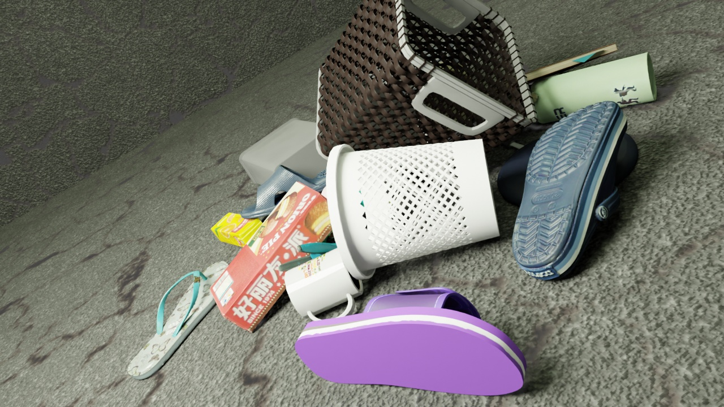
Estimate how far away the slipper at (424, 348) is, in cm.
57.3
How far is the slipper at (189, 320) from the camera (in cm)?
91.1
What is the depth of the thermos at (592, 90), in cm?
86.4
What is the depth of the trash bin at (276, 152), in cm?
124.1
